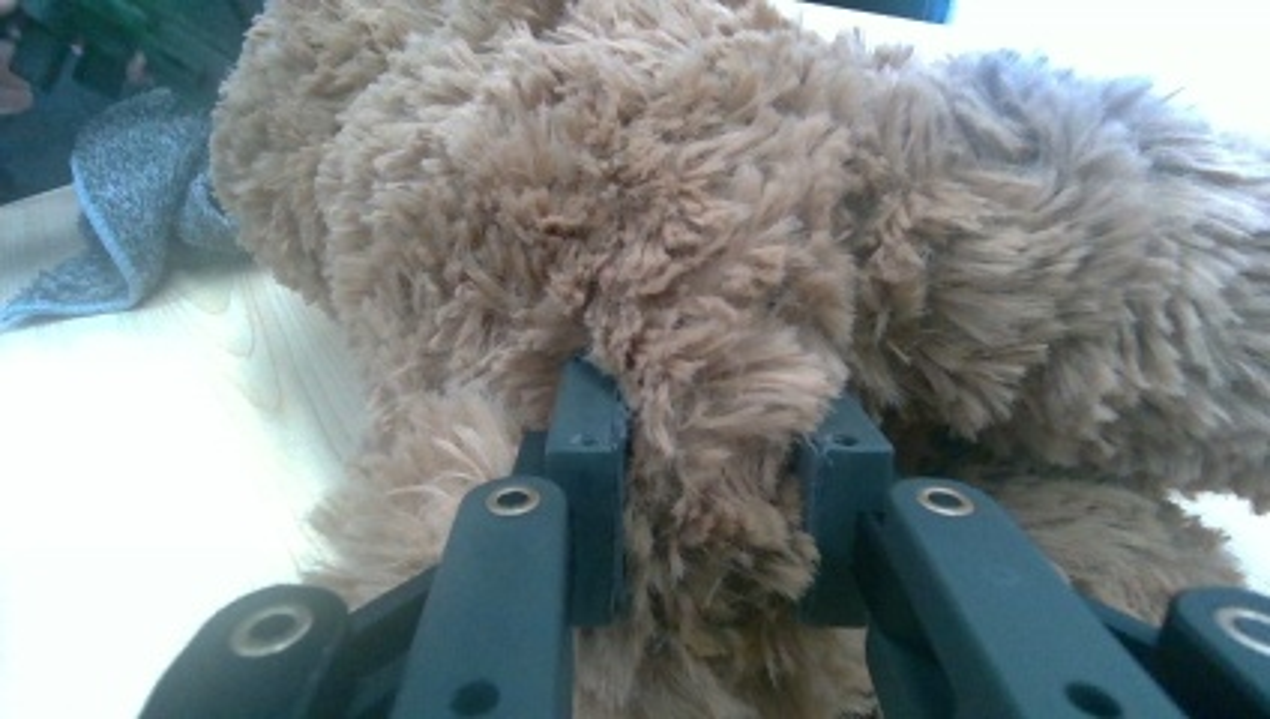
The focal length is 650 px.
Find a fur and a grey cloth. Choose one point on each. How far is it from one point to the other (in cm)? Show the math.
Fur: at (690, 193), depth: about 8.7 cm
Grey cloth: at (139, 157), depth: about 28.3 cm
Offset across the image: about 23.3 cm
Depth offset = 28.3 - 8.7 = 19.6 cm
Total distance = sqrt(offset across the image^2 + depth offset^2) = sqrt(23.3^2 + 19.6^2) = 30.4 cm
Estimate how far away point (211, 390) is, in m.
0.23
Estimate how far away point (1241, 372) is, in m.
0.08
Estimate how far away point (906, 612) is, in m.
0.07
